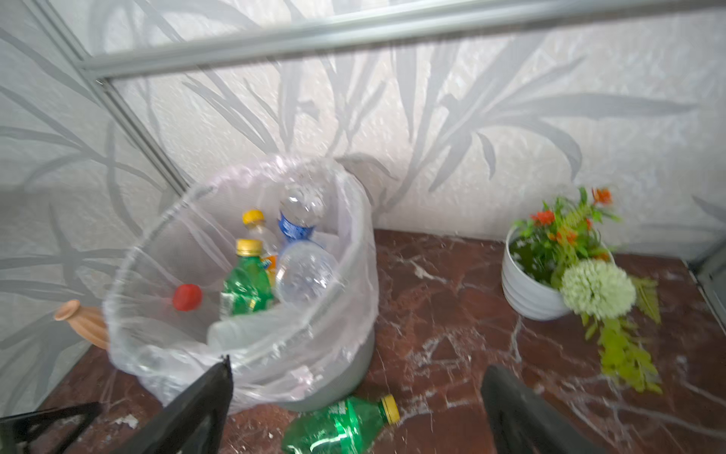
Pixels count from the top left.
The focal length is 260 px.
Along the gripper's forward direction, how far do the fingertips have left to the white ribbed flower pot seen at column 535, row 300 in centimetres? Answer in a sentence.

Ignoring sideways offset, the white ribbed flower pot seen at column 535, row 300 is ahead of the fingertips along the approach axis by 22.3 centimetres.

Under 13 centimetres from my fingertips to the green bottle seen at column 338, row 429?

no

The white ribbed flower pot seen at column 535, row 300, relative to the gripper: left side or right side? Answer in a sentence.

Aligning the TCP with the white ribbed flower pot seen at column 535, row 300 requires a shift to the right.

